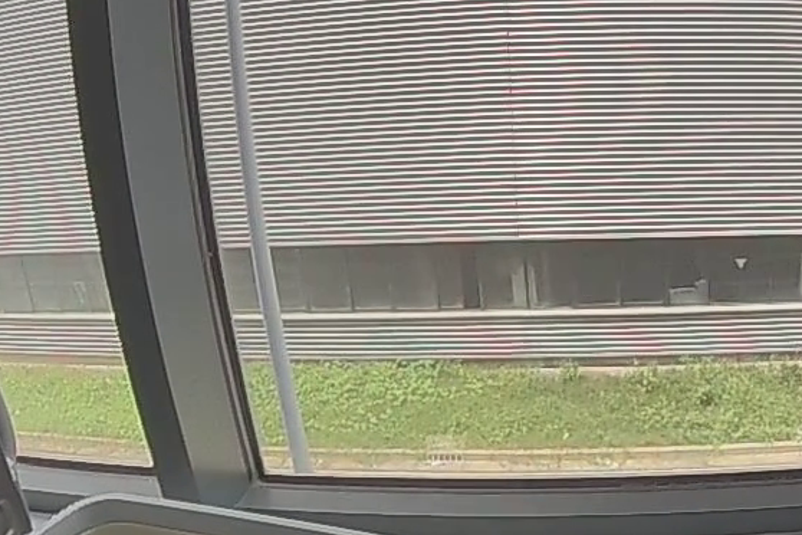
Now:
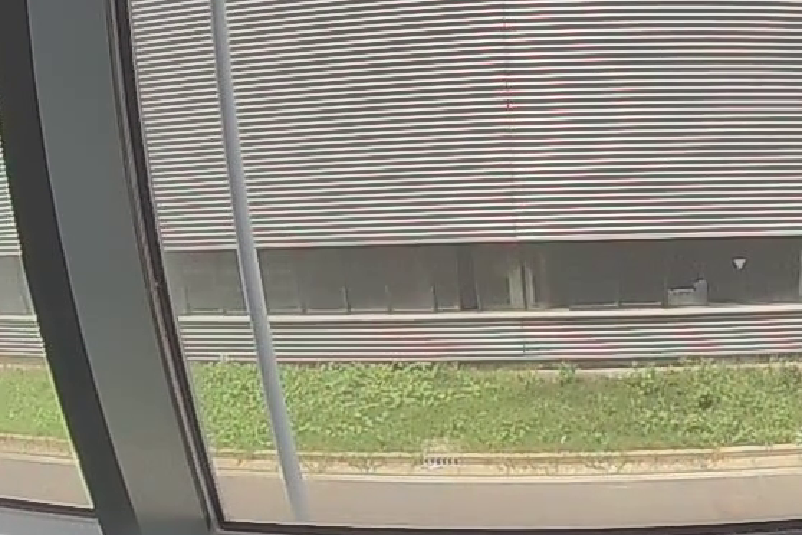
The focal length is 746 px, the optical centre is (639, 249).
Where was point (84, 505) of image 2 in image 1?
[140, 462]
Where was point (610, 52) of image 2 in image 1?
[617, 51]
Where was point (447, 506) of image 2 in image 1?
[468, 458]
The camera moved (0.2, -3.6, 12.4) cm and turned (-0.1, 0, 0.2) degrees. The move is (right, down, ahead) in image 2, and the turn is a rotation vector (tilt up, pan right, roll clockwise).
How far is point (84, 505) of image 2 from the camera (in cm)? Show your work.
In image 1: (140, 462)
Lens distortion: too large to triangulate
Depth ≈ 95.5 cm
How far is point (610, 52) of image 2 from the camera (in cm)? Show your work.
In image 1: (617, 51)
Lens distortion: small
Without the rotation = (617, 51) rotated by (0.1, 0, -0.2) degrees = (616, 50)
Parallax in x = 616 − 610 = 6 px, too small to triangulate
Depth ≈ 80.8 cm
